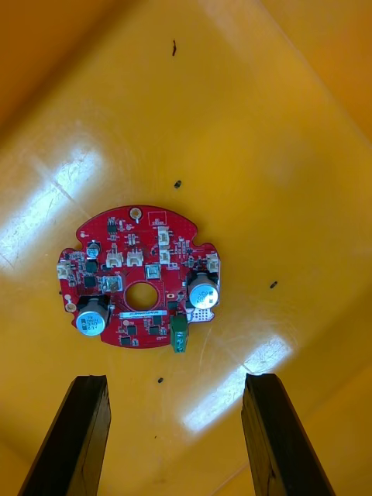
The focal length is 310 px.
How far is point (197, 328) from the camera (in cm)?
19.1
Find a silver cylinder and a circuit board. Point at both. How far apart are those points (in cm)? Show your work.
Silver cylinder: at (92, 319), depth ~ 16.2 cm
Circuit board: at (96, 284), depth ~ 17.4 cm
Gap in the image plane ~ 1.7 cm
Depth gap = 17.4 - 16.2 = 1.2 cm
Distance = sqrt(gap in the image plane**2 + depth gap**2) = sqrt(1.7**2 + 1.2**2) = 2.1 cm
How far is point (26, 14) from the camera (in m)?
0.122
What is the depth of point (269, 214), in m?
0.181
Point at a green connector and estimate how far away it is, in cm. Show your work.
Pixel: (178, 326)
Edges: (179, 315), (179, 352)
Size in the image = 352 - 315 = 37 px
True size ~ 2.1 cm
Distance from the camera = focal length * true size / size in the image = 310 * 2.1 / 37 = 17.6 cm
